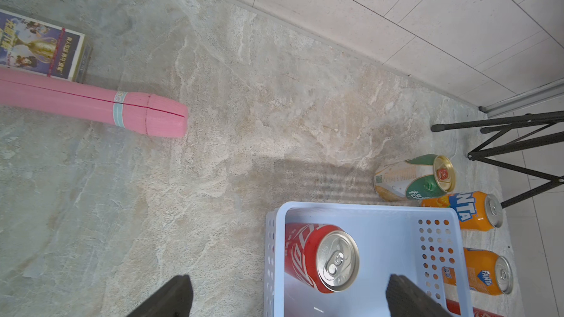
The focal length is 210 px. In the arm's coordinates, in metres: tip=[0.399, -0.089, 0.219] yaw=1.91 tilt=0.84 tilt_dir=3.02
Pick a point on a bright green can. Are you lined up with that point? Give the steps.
Bright green can: at (418, 178)
Spot straight below the gripper: (220, 244)
Gap right in the picture ≈ 0.265 m
Gap up in the picture ≈ 0.083 m
Picture right, in the arm's axes = (cos(yaw), sin(yaw)) = (cos(1.91), sin(1.91)) = (-0.333, 0.943)
Picture up, in the arm's axes = (-sin(yaw), cos(yaw)) = (-0.943, -0.333)
Move = gap right × picture right + gap up × picture up = 0.265 × (-0.333, 0.943) + 0.083 × (-0.943, -0.333) = (-0.167, 0.222) m
New position = tip + move = (0.399, -0.089) + (-0.167, 0.222) = (0.232, 0.133) m
Length of the move = √((-0.167)² + 0.222²) = 0.278 m
Lined up (within 0.02 m)? 0.278 ≥ 0.02, so no
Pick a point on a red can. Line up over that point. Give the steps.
Red can: at (321, 249)
Spot straight below the gripper: (220, 244)
Gap right in the picture ≈ 0.077 m
Gap up in the picture ≈ 0.000 m
Picture right, in the arm's axes = (cos(yaw), sin(yaw)) = (cos(1.91), sin(1.91)) = (-0.333, 0.943)
Picture up, in the arm's axes = (-sin(yaw), cos(yaw)) = (-0.943, -0.333)
Move = gap right × picture right + gap up × picture up = 0.077 × (-0.333, 0.943) + 0.000 × (-0.943, -0.333) = (-0.026, 0.073) m
New position = tip + move = (0.399, -0.089) + (-0.026, 0.073) = (0.373, -0.016) m
Length of the move = √((-0.026)² + 0.073²) = 0.077 m
Lined up before moving (within 0.02 m)? 0.077 ≥ 0.02, so no
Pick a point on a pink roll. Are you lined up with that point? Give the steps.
Pink roll: at (150, 115)
Spot straight below the gripper: (220, 244)
Gap right in the picture ≈ -0.089 m
Gap up in the picture ≈ 0.130 m
Picture right, in the arm's axes = (cos(yaw), sin(yaw)) = (cos(1.91), sin(1.91)) = (-0.333, 0.943)
Picture up, in the arm's axes = (-sin(yaw), cos(yaw)) = (-0.943, -0.333)
Move = gap right × picture right + gap up × picture up = -0.089 × (-0.333, 0.943) + 0.130 × (-0.943, -0.333) = (-0.093, -0.127) m
New position = tip + move = (0.399, -0.089) + (-0.093, -0.127) = (0.306, -0.216) m
Length of the move = √((-0.093)² + (-0.127)²) = 0.157 m
Lined up (within 0.02 m)? 0.157 ≥ 0.02, so no
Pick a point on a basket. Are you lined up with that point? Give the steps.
Basket: at (388, 231)
Spot straight below the gripper: (220, 244)
Gap right in the picture ≈ 0.298 m
Gap up in the picture ≈ 0.009 m
Picture right, in the arm's axes = (cos(yaw), sin(yaw)) = (cos(1.91), sin(1.91)) = (-0.333, 0.943)
Picture up, in the arm's axes = (-sin(yaw), cos(yaw)) = (-0.943, -0.333)
Move = gap right × picture right + gap up × picture up = 0.298 × (-0.333, 0.943) + 0.009 × (-0.943, -0.333) = (-0.108, 0.278) m
New position = tip + move = (0.399, -0.089) + (-0.108, 0.278) = (0.291, 0.189) m
Length of the move = √((-0.108)² + 0.278²) = 0.298 m
Lined up (within 0.02 m)? 0.298 ≥ 0.02, so no
